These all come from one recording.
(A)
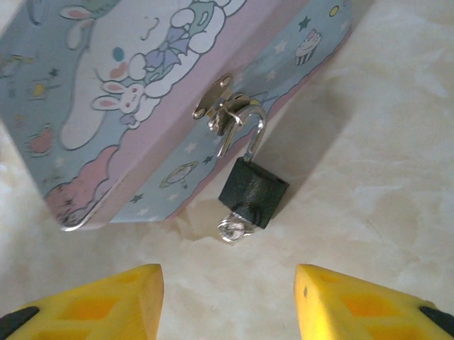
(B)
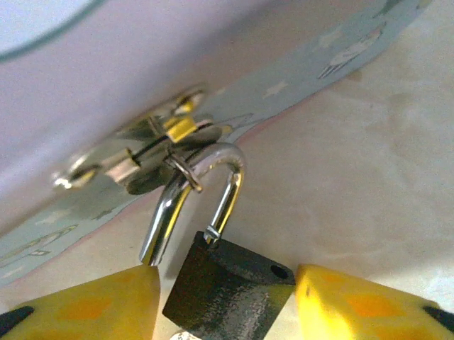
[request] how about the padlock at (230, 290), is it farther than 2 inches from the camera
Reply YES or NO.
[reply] YES
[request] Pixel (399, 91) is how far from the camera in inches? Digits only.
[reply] 3.8
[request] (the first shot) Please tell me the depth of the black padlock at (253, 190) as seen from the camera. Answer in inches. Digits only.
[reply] 5.9
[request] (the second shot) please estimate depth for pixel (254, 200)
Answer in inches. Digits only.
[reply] 3.8
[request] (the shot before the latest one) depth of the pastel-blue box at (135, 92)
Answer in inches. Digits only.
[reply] 4.5
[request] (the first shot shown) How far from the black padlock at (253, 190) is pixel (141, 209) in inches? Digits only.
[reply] 2.3
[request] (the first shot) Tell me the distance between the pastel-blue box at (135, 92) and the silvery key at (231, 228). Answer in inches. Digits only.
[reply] 3.7
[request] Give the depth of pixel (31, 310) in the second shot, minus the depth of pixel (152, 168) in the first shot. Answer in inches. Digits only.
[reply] -2.4
